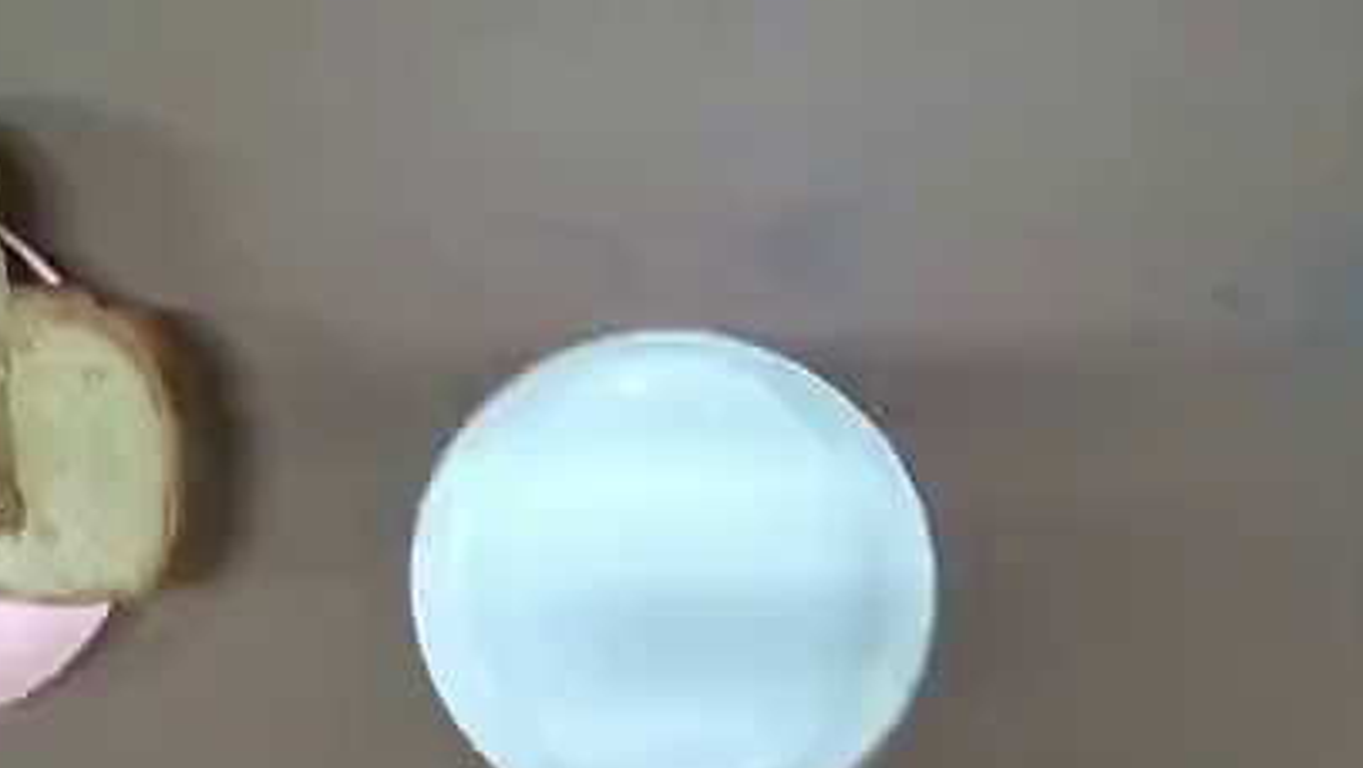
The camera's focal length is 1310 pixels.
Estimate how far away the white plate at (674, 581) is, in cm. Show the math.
Actual size ≈ 18.8 cm
Edge pixels: (412, 586), (933, 586)
Apparent size = 933 - 412 = 521 px
Distance = focal length · actual size / apparent size = 1310 · 18.8 / 521 = 47.3 cm
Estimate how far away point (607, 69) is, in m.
0.445
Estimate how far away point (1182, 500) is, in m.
0.469
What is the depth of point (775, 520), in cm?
47.1
